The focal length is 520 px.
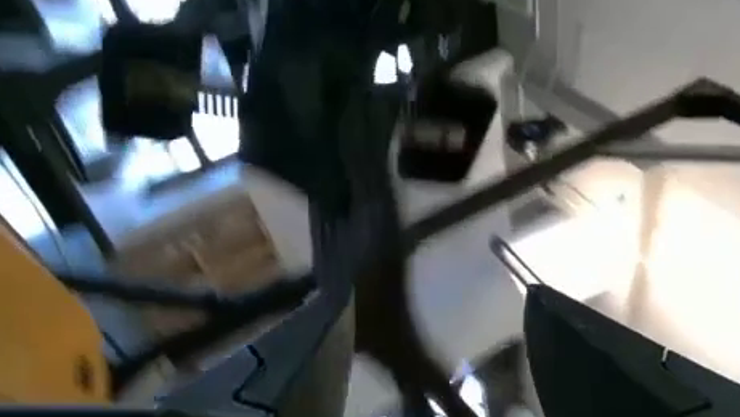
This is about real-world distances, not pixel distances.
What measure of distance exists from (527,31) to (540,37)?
13.2 cm

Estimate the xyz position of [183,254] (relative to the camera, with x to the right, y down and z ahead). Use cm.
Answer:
(-124.6, 30.7, 352.6)

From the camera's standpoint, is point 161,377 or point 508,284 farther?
point 508,284

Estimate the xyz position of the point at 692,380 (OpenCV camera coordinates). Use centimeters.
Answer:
(4.1, 2.2, 6.4)

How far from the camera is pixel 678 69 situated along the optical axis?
2.512 m

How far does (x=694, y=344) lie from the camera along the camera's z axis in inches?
123.10

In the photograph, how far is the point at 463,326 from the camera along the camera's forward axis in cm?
374.3

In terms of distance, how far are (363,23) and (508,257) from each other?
3652 millimetres

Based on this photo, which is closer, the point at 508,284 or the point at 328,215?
the point at 328,215

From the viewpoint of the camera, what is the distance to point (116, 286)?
0.629 meters

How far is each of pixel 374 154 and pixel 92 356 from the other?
513mm

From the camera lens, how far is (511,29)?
12.202ft

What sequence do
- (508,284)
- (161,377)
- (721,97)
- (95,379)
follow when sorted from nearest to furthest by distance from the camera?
(95,379) → (161,377) → (721,97) → (508,284)

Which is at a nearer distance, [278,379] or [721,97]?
[278,379]

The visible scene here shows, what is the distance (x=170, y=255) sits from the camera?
3.503 metres

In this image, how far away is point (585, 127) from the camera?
3.356 m

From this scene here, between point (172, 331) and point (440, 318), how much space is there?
126.73 inches

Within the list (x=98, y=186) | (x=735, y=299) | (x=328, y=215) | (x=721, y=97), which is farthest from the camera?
(x=735, y=299)

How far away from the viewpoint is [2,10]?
2.345 feet

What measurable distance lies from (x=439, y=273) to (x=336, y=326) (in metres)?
3.795

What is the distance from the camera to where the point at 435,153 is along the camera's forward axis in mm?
289

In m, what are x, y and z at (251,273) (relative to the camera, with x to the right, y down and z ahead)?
(-0.836, 0.459, 3.700)

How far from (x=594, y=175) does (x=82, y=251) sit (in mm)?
3196
